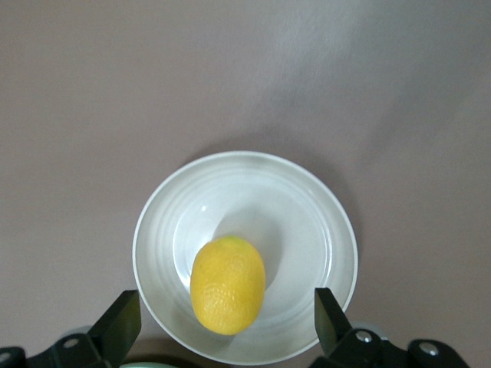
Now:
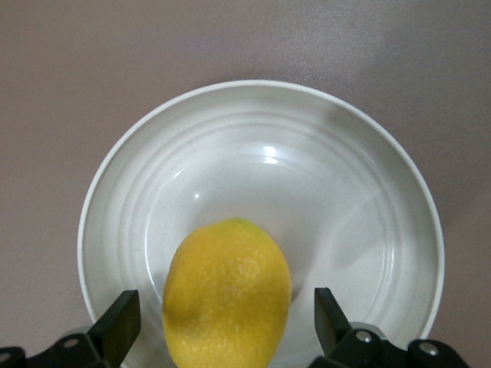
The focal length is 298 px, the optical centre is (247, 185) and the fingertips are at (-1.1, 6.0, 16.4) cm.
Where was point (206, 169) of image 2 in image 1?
[209, 202]
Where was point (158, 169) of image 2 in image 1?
[179, 203]
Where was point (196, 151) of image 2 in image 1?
[201, 191]
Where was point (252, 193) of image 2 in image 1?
[240, 216]
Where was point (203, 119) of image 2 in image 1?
[206, 172]
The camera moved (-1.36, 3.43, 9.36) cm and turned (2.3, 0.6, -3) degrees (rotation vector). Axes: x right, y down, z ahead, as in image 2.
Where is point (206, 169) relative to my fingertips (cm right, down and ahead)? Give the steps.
Same point in image 1: (209, 202)
Lens distortion: small
With the camera's turn undone = (209, 202) rotated by (-2.3, -0.6, 3) degrees = (205, 212)
Parallax in y = 212 − 169 = 43 px
Pixels from centre = 212 − 185 = 27 px
Depth = (focal length × move down − pixels from centre × move ahead) ÷ parallax = (298 × 3.43 − 27 × 9.36) ÷ 43 = (1022.14 − 252.72) ÷ 43 = 769.42 ÷ 43 = 17.9 cm
Right of the camera = (x − centre x) × depth ÷ focal length = (206 − 247) × 17.9 ÷ 298 = -2.5 cm
Down from the camera = (y − centre y) × depth ÷ focal length = (169 − 185) × 17.9 ÷ 298 = -1.0 cm
From the fingertips = (right, down, depth) − fingertips = (-2.5, -1.0, 17.9) − (-1.1, 6.0, 16.4) = (-1.4, -7.0, 1.5) cm
If I closed now, would that point be between the fingertips? no
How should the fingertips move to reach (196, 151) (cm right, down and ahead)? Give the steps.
Same point in image 1: (201, 191)
Lens distortion: small
With the camera's turn undone = (201, 191) rotated by (-2.3, -0.6, 3) degrees = (197, 200)
Parallax in y = 200 − 151 = 49 px
Pixels from centre = 200 − 185 = 15 px
Depth = (focal length × move down − pixels from centre × move ahead) ÷ parallax = (298 × 3.43 − 15 × 9.36) ÷ 49 = (1022.14 − 140.4) ÷ 49 = 881.74 ÷ 49 = 18.0 cm
Right of the camera = (x − centre x) × depth ÷ focal length = (196 − 247) × 18.0 ÷ 298 = -3.1 cm
Down from the camera = (y − centre y) × depth ÷ focal length = (151 − 185) × 18.0 ÷ 298 = -2.1 cm
From the fingertips = (right, down, depth) − fingertips = (-3.1, -2.1, 18.0) − (-1.1, 6.0, 16.4) = (-2.0, -8.1, 1.6) cm
If I closed now, would that point be between the fingertips? no
